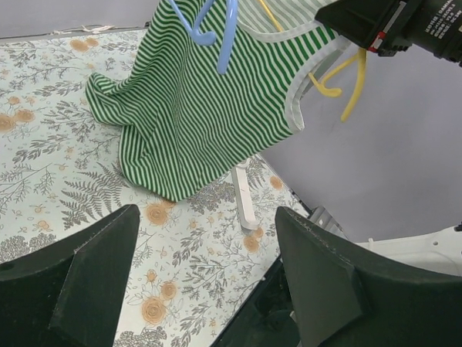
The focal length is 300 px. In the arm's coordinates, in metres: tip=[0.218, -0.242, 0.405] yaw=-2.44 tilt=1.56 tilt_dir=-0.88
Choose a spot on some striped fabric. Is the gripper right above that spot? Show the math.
Striped fabric: at (192, 121)
Spot straight below the gripper: (66, 341)
Offset right in the picture ≈ 0.088 m
Offset up in the picture ≈ 0.325 m
Picture right, in the arm's axes = (cos(yaw), sin(yaw)) = (cos(-2.44), sin(-2.44)) = (-0.764, -0.645)
Picture up, in the arm's axes = (-sin(yaw), cos(yaw)) = (0.645, -0.764)
Move = offset right × picture right + offset up × picture up = 0.088 × (-0.764, -0.645) + 0.325 × (0.645, -0.764) = (0.142, -0.305) m
Target = tip + move = (0.218, -0.242) + (0.142, -0.305) = (0.360, -0.547) m
Length of the move = √(0.142² + (-0.305)²) = 0.336 m
Lined up (within 0.02 m)? 0.336 ≥ 0.02, so no
